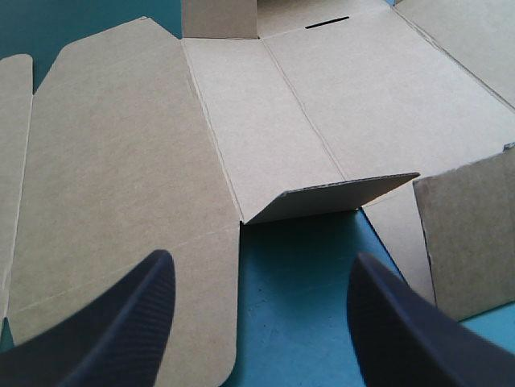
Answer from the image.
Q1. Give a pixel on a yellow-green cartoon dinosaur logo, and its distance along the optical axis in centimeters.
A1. not in the image

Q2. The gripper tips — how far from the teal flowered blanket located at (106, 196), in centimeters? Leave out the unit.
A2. not visible

